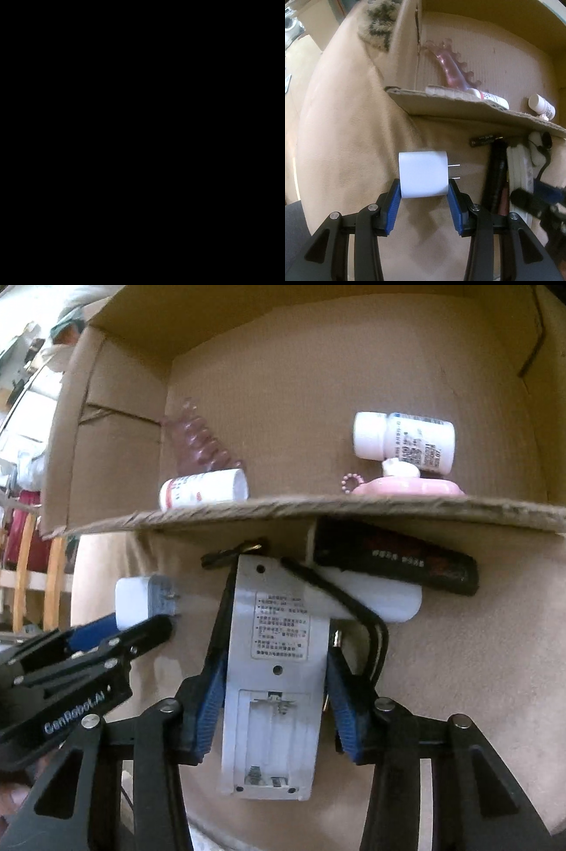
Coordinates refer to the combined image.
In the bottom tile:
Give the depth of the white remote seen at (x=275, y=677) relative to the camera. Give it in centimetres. The camera is 10.4 centimetres from the white remote seen at (x=275, y=677).
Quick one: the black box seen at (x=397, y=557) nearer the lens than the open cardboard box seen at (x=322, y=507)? no
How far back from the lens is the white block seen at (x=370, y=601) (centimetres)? Roughly 10.8 centimetres.
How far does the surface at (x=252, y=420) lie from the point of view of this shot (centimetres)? Around 15.7 centimetres.
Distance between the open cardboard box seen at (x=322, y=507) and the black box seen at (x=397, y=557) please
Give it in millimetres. Approximately 64 millimetres.
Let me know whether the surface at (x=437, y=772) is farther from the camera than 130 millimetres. no
